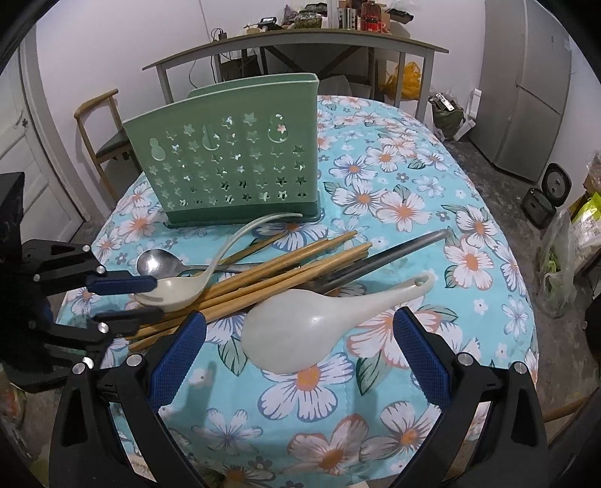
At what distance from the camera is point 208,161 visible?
0.196 metres

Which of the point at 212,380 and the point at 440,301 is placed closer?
the point at 212,380

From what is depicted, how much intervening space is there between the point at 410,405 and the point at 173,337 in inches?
6.26

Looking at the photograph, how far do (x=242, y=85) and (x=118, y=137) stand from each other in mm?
1218

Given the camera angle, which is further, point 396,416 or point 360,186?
point 360,186

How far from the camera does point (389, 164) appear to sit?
29.5 cm

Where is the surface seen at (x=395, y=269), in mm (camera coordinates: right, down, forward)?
(88, 19, 193)

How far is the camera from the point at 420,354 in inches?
3.03

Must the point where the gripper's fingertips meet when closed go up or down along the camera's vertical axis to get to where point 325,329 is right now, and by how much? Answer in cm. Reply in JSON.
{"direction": "down", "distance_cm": 2.2}

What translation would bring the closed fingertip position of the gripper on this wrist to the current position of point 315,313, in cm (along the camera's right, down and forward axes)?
(1.2, 1.2, 3.7)

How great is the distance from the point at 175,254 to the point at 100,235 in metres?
0.171

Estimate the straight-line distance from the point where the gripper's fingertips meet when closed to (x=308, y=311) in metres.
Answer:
0.040

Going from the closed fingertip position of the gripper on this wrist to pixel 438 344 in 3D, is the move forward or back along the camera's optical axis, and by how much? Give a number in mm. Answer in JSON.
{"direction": "back", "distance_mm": 57}

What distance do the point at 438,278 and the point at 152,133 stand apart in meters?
0.301

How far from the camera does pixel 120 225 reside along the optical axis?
25.1 centimetres

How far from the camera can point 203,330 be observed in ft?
0.354

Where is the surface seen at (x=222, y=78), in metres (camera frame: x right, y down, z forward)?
(-0.518, -1.175, 1.224)

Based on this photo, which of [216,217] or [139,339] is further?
[216,217]

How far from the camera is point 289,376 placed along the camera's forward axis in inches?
5.67

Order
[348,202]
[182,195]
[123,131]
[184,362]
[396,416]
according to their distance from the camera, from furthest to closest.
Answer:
[123,131]
[348,202]
[182,195]
[396,416]
[184,362]

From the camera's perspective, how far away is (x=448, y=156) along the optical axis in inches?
12.88

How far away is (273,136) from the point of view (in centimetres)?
17.5

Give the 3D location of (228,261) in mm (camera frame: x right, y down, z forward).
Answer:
(-65, 12, 211)

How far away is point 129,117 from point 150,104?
8.93 inches

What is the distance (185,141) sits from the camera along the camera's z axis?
177mm

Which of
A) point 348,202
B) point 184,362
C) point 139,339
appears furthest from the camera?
point 348,202

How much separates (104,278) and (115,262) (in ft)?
0.383
